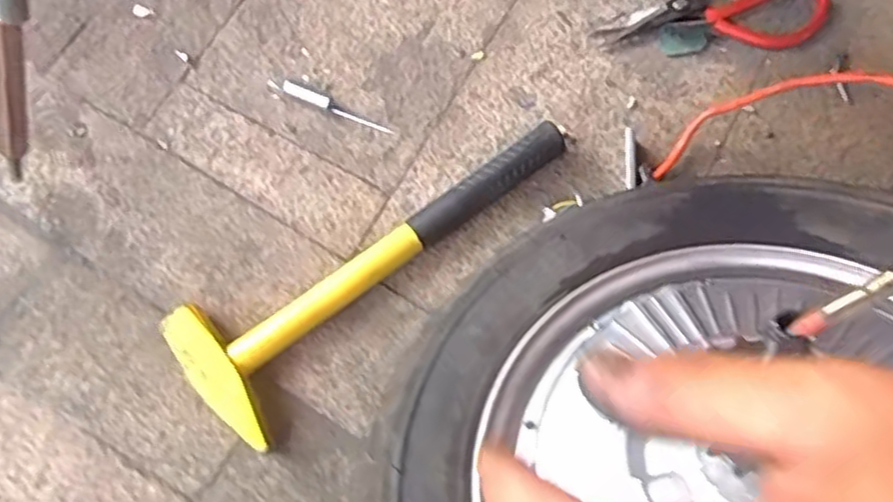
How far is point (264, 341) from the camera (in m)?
0.484
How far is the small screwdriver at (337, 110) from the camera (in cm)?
54.4
